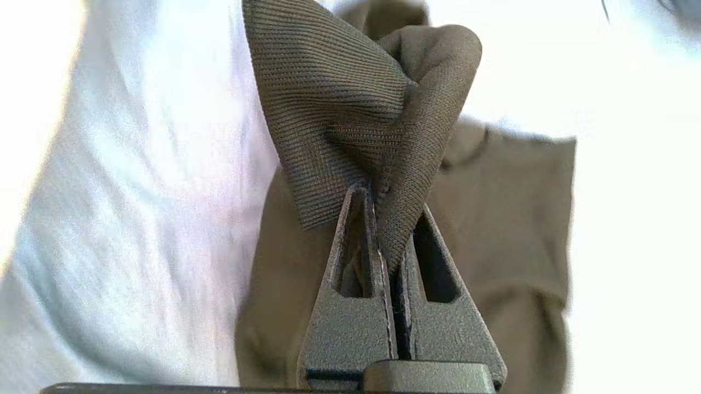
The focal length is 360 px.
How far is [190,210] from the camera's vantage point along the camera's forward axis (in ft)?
1.054

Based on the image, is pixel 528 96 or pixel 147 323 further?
pixel 528 96

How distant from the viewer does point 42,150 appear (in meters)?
0.295

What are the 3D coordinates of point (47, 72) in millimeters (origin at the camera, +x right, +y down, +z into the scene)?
(-254, -109, 295)

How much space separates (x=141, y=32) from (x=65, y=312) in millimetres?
251

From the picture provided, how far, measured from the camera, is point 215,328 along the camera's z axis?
0.317 m

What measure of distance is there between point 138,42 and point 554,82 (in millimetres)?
598

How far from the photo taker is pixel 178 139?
0.324 metres

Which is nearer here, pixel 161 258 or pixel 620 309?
pixel 161 258

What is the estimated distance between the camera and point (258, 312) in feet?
1.072

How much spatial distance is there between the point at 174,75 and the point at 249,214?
145 mm

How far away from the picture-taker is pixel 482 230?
1.553ft

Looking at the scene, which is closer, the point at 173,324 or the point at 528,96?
the point at 173,324

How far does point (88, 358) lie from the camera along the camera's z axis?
28.9 cm

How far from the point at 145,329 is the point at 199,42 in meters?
0.264

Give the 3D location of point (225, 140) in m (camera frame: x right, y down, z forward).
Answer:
(-0.119, -0.059, 0.340)

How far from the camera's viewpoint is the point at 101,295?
296 mm
